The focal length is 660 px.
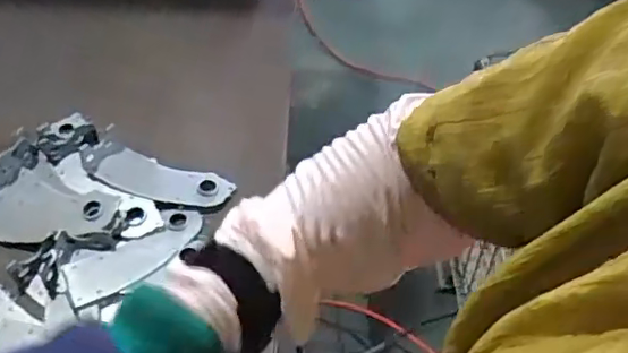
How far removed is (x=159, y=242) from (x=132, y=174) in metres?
0.098

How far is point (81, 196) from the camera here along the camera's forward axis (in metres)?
0.786

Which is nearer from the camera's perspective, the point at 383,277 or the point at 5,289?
the point at 383,277

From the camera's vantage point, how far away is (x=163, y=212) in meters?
0.796

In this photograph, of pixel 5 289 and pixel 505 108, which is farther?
pixel 5 289

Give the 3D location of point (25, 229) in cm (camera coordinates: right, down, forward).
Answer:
(-33.8, 6.2, 77.5)

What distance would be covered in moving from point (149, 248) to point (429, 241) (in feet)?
1.452

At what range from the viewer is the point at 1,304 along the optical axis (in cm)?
72.3

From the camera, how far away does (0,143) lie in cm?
93.2

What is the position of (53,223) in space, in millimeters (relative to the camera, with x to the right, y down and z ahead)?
(-305, 55, 775)

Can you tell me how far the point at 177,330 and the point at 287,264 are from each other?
6.7 cm

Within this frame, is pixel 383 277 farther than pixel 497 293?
Yes

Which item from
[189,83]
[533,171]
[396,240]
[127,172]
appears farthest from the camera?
[189,83]

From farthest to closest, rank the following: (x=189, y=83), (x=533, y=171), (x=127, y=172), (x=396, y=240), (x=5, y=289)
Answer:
(x=189, y=83) > (x=127, y=172) > (x=5, y=289) > (x=396, y=240) > (x=533, y=171)

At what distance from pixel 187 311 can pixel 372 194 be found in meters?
0.131

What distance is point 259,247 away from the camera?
0.360 meters

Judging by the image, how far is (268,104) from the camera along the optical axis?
108.1 centimetres

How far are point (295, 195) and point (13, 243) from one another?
507 millimetres

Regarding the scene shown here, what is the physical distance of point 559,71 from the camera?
0.309 metres

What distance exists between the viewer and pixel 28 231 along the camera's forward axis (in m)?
0.775

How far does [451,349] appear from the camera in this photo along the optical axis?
35.4 centimetres

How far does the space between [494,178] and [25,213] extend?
0.627 meters

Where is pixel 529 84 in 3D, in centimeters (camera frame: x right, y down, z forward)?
(10.5, -4.5, 32.1)
